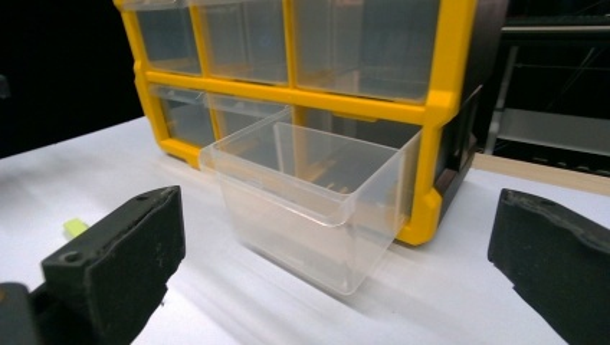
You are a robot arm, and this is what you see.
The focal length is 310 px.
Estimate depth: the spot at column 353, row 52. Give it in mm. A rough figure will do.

231 mm

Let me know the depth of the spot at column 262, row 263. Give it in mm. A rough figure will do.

256 mm

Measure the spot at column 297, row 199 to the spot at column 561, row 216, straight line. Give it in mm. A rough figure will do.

117 mm

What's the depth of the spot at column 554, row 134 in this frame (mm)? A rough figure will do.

1324 mm

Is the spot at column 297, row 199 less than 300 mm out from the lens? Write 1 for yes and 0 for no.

1

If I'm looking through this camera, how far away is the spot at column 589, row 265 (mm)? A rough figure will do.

61 mm

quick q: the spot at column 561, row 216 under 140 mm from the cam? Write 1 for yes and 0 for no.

1

